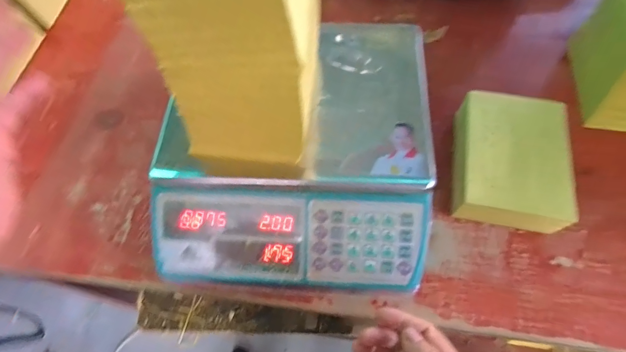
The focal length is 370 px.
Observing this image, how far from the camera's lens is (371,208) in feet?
1.28

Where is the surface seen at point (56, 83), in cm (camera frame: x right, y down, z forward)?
(-40.4, -14.6, 58.4)

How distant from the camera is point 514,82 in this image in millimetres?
556

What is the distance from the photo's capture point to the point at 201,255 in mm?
406

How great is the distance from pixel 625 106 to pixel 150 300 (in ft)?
3.35

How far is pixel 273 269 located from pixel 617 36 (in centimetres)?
51.1

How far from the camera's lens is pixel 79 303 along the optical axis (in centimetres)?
118.6

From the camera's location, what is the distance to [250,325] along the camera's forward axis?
916 mm

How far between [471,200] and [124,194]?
435 mm

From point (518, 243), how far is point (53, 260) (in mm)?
568

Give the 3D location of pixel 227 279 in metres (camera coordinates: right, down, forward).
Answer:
(-0.093, 0.113, 0.405)

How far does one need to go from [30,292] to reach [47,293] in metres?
0.04

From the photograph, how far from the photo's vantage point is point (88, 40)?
0.64 metres

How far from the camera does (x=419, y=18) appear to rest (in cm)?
61.7

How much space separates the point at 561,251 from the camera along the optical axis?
1.444ft

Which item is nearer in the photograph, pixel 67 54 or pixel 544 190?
pixel 544 190

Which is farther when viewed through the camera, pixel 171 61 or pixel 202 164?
pixel 202 164

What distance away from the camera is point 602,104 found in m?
0.48

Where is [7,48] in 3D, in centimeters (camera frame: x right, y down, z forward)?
(-22.4, -9.3, 27.2)

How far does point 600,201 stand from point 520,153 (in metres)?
0.14

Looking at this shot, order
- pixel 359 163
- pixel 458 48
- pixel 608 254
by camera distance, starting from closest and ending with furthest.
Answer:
pixel 359 163
pixel 608 254
pixel 458 48

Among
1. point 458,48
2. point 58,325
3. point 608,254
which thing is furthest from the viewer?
point 58,325

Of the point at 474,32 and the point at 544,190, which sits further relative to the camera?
the point at 474,32
